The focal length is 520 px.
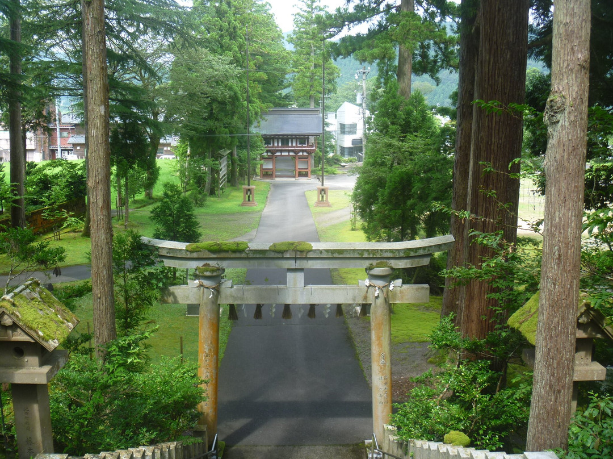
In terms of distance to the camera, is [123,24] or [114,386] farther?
[123,24]

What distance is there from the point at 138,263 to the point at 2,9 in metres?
8.17

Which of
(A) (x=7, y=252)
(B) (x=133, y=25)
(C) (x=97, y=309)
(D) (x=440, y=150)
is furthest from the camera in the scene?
(B) (x=133, y=25)

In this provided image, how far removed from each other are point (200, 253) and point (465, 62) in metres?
6.57

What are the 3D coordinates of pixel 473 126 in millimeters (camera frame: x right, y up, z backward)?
(2551, 1569, -8023)

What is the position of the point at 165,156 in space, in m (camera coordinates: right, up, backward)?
(-17.18, 8.88, -63.81)

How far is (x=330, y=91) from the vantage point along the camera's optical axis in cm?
4653

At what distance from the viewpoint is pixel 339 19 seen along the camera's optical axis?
17344 millimetres

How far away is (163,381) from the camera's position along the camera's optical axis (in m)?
5.82

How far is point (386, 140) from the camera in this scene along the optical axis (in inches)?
625

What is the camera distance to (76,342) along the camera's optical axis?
7223 millimetres

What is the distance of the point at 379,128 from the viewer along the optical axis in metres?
16.6

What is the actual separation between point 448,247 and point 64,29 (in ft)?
49.7

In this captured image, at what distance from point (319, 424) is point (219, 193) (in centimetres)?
2634

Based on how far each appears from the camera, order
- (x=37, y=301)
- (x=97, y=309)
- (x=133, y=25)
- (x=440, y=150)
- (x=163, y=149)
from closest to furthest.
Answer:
(x=37, y=301), (x=97, y=309), (x=440, y=150), (x=133, y=25), (x=163, y=149)

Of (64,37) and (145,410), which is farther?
(64,37)

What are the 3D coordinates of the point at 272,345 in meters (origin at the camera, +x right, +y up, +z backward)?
(-0.76, -2.57, -11.61)

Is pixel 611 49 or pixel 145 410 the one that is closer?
pixel 145 410

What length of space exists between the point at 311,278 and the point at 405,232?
3.87 metres

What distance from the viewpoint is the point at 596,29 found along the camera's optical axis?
8.94 m

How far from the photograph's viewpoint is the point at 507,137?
24.0 ft

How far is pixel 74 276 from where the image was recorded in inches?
609

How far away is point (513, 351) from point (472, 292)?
5.42 feet
